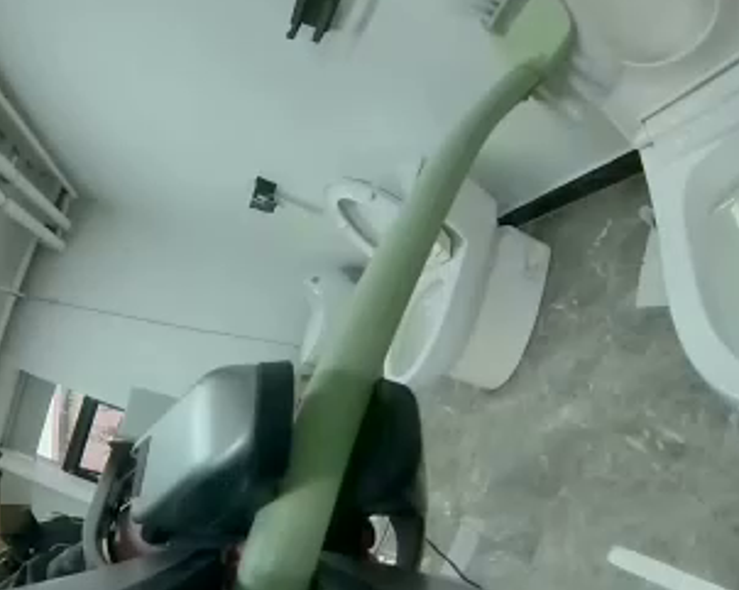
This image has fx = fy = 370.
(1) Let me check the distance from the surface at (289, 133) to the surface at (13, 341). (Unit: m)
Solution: 2.96m
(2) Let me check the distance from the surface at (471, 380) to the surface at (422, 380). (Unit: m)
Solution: 0.27m
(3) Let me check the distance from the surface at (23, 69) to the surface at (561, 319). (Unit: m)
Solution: 2.59m
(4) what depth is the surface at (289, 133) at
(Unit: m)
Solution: 1.59m
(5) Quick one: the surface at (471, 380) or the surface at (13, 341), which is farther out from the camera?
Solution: the surface at (13, 341)
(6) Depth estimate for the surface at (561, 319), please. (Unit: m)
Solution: 1.33m
